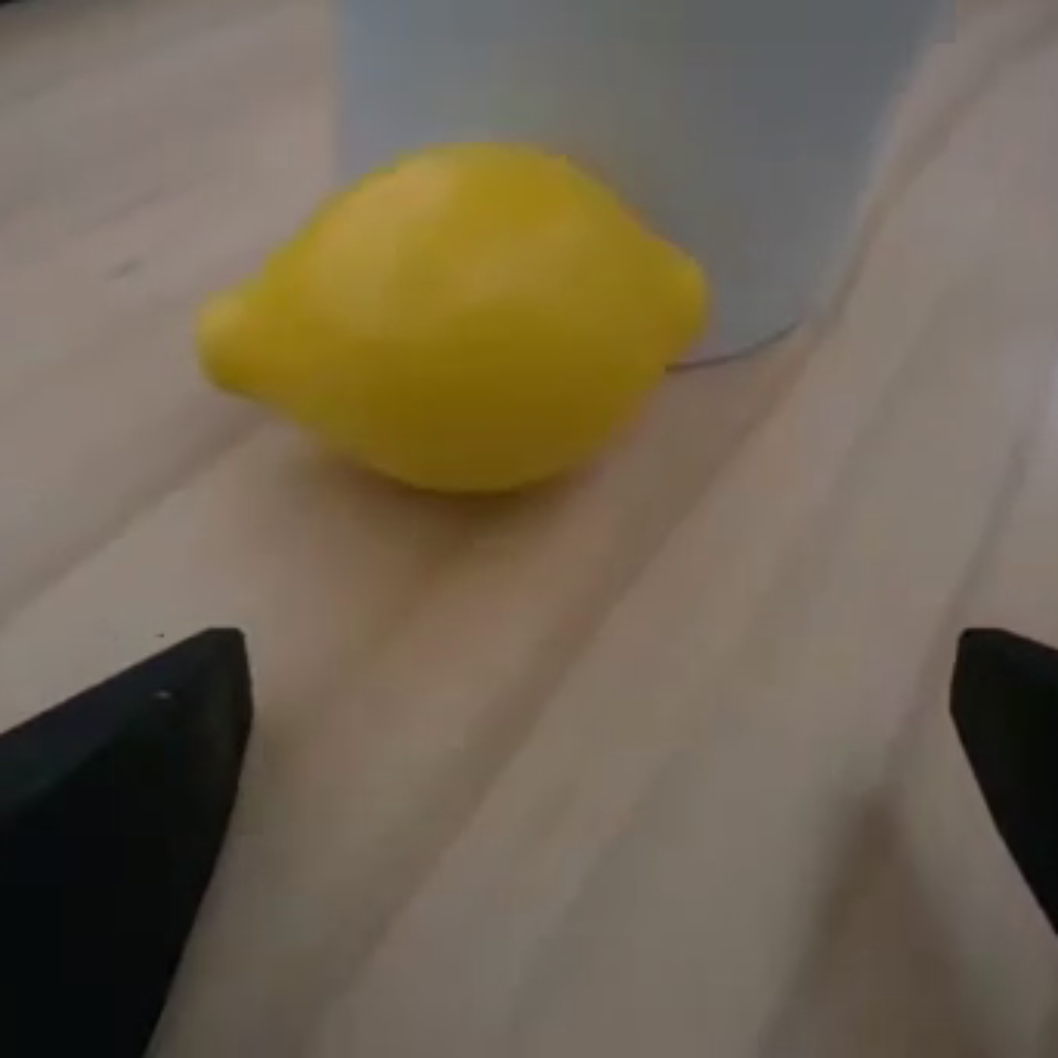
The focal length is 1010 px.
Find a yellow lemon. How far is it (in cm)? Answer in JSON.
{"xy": [456, 313], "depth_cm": 11.2}
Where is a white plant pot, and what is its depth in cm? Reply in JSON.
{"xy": [651, 72], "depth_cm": 12.6}
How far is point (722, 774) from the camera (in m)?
0.115
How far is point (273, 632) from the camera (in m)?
0.120
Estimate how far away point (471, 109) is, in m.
0.139
